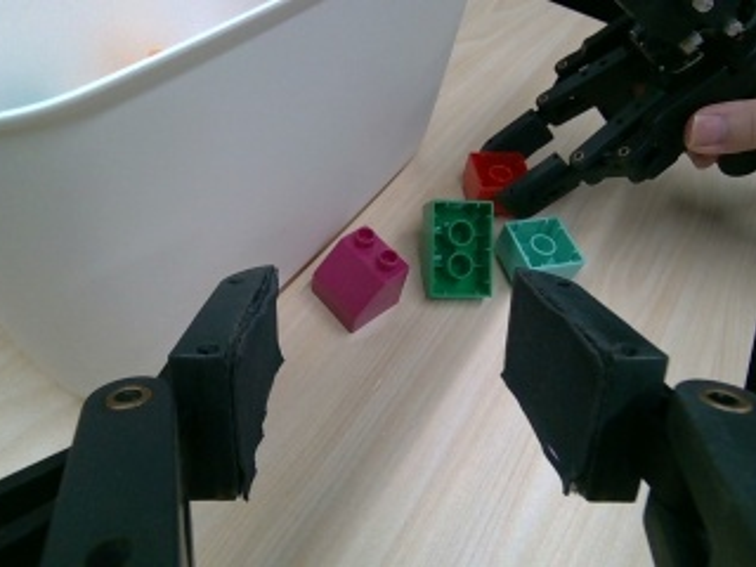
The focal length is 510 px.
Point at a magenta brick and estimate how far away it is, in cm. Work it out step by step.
Position in the image: (360, 277)
Endpoints: (328, 311), (391, 248)
Size in pixels = √((391 − 328)² + (311 − 248)²) = 89 px
Physical size ≈ 4.3 cm
Depth = focal length × physical size ÷ size in pixels = 510 × 4.3 ÷ 89 = 24.6 cm
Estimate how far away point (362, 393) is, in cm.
22.7
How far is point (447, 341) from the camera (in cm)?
24.8
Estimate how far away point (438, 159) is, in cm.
32.5
